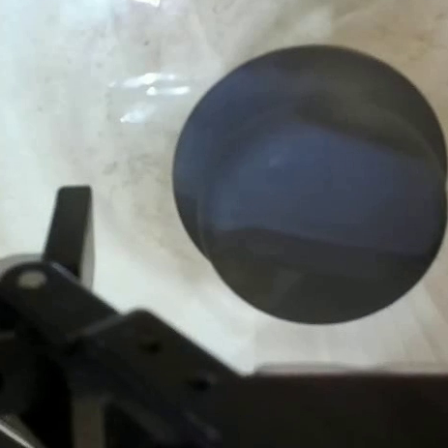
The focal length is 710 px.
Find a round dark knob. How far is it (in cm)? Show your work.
Pixel: (313, 170)
Endpoints: (310, 45), (310, 323)
Span in the image = 323 - 45 = 278 px
Physical span ~ 6.3 cm
Depth = focal length * physical span / span in the image = 710 * 6.3 / 278 = 16.1 cm
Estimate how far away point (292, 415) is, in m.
0.078
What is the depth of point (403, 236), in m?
0.149
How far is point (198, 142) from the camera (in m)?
0.164
